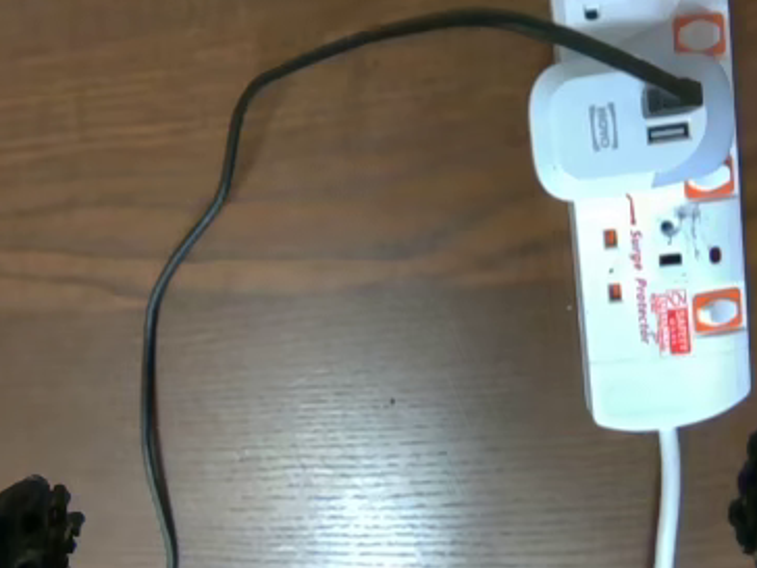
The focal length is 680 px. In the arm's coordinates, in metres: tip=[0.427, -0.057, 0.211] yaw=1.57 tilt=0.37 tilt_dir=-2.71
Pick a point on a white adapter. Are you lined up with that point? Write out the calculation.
White adapter: at (610, 132)
Spot straight below the gripper: (452, 295)
Gap right in the picture: about 0.056 m
Gap up in the picture: about 0.068 m
Picture right, in the arm's axes = (cos(yaw), sin(yaw)) = (cos(1.57), sin(1.57)) = (0.001, 1.000)
Picture up, in the arm's axes = (-sin(yaw), cos(yaw)) = (-1.000, 0.001)
Move = gap right * picture right + gap up * picture up = 0.056 * (0.001, 1.000) + 0.068 * (-1.000, 0.001) = (-0.068, 0.056) m
New position = tip + move = (0.427, -0.057) + (-0.068, 0.056) = (0.359, -0.001) m
Length of the move = sqrt((-0.068)^2 + 0.056^2) = 0.088 m
Lined up (within 0.02 m)? 0.088 >= 0.02, so no
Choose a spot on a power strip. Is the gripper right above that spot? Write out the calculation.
Power strip: at (670, 344)
Spot straight below the gripper: (452, 295)
Gap right in the picture: about 0.089 m
Gap up in the picture: about -0.013 m
Picture right, in the arm's axes = (cos(yaw), sin(yaw)) = (cos(1.57), sin(1.57)) = (0.001, 1.000)
Picture up, in the arm's axes = (-sin(yaw), cos(yaw)) = (-1.000, 0.001)
Move = gap right * picture right + gap up * picture up = 0.089 * (0.001, 1.000) + (-0.013) * (-1.000, 0.001) = (0.013, 0.089) m
New position = tip + move = (0.427, -0.057) + (0.013, 0.089) = (0.440, 0.032) m
Length of the move = sqrt(0.013^2 + 0.089^2) = 0.090 m
Lined up (within 0.02 m)? 0.090 >= 0.02, so no
